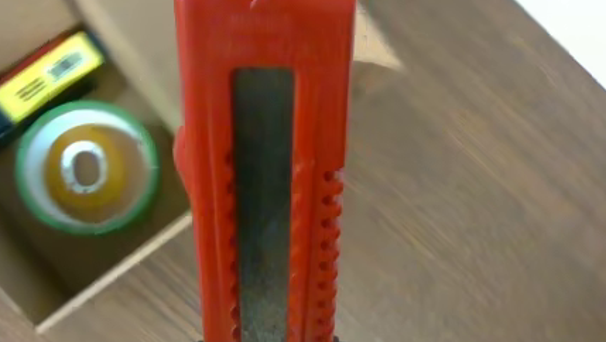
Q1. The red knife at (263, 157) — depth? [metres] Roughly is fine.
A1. 0.07 m.

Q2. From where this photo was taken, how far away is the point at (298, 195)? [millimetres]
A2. 68 mm.

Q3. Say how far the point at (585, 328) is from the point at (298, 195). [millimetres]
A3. 469 mm.

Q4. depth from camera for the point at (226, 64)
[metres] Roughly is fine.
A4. 0.06 m.

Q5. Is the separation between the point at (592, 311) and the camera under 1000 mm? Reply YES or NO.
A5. YES.

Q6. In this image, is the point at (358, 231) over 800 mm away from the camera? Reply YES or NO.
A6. NO.

